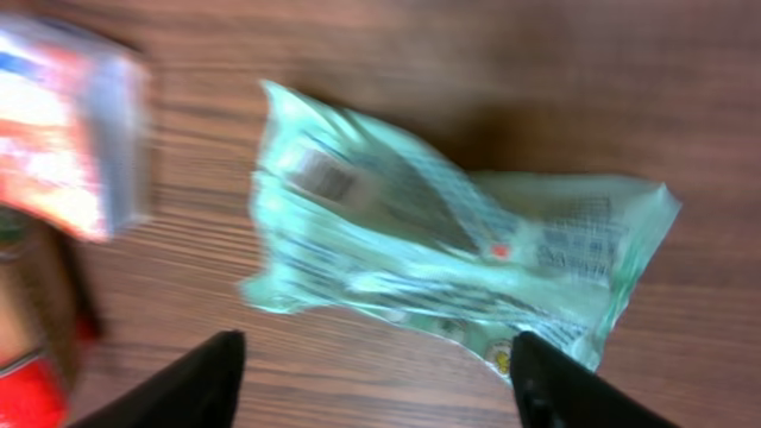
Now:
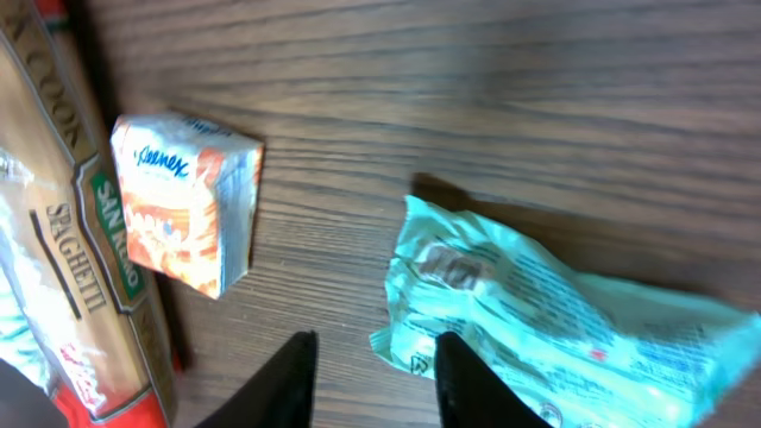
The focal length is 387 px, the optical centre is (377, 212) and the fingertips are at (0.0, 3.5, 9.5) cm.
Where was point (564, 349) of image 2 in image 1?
[461, 255]
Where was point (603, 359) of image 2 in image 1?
[507, 255]
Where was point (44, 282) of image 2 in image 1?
out of view
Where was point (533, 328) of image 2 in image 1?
[423, 237]
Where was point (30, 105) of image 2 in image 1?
out of view
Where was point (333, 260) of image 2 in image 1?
[239, 202]
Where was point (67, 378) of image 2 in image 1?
out of view
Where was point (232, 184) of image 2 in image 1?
[94, 96]
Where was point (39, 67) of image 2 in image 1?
out of view
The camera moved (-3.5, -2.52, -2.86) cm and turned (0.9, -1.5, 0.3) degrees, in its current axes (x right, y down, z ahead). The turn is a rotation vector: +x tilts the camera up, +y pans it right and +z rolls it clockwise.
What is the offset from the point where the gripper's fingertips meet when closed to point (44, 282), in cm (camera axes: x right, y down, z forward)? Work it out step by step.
In image 1: out of view, so can't triangulate
Depth ~ 16.0 cm
Right of the camera = (x - centre x) * depth / focal length = (44 - 377) * 16.0 / 387 = -13.8 cm
Down from the camera = (y - centre y) * depth / focal length = (282 - 212) * 16.0 / 387 = 2.9 cm
Offset = (right, down, depth) - fingertips = (-13.8, 2.9, 16.0) - (0.0, 3.5, 9.5) = (-13.8, -0.6, 6.5) cm
Between the fingers? no
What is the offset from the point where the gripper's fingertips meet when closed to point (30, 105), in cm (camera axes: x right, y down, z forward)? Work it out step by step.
In image 1: out of view, so can't triangulate
Depth ~ 13.8 cm
Right of the camera ~ -12.5 cm
Down from the camera ~ -3.9 cm
Offset = (right, down, depth) - fingertips = (-12.5, -3.9, 13.8) - (0.0, 3.5, 9.5) = (-12.5, -7.4, 4.3) cm
Between the fingers? no
